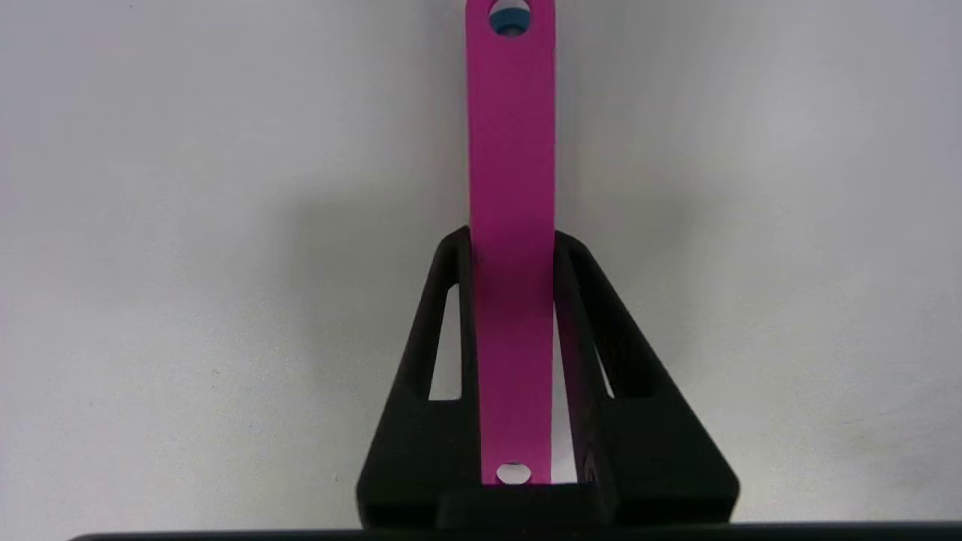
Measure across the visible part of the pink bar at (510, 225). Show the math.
Real span ≈ 10.2 cm
Opposite edges: (510, 36), (510, 461)
Span in pixels = 461 - 36 = 425 px
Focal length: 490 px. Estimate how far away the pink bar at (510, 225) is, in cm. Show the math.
Distance from the camera = focal length × real span / span in pixels = 490 × 10.2 / 425 = 11.8 cm
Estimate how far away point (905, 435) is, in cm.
14.4
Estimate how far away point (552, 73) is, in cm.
10.1
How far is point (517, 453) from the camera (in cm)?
12.6
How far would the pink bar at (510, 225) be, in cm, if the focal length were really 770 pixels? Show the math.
Distance from the camera = focal length × real span / span in pixels = 770 × 10.2 / 425 = 18.5 cm
